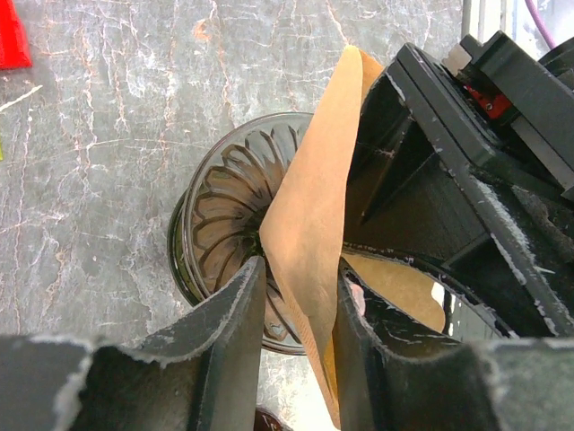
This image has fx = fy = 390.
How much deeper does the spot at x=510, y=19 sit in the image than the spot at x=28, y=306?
Looks like 0.171m.
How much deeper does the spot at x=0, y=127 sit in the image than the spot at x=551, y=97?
Looks like 0.197m.
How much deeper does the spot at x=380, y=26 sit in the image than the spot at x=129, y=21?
Looks like 0.068m.
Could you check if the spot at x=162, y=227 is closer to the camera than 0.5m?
yes
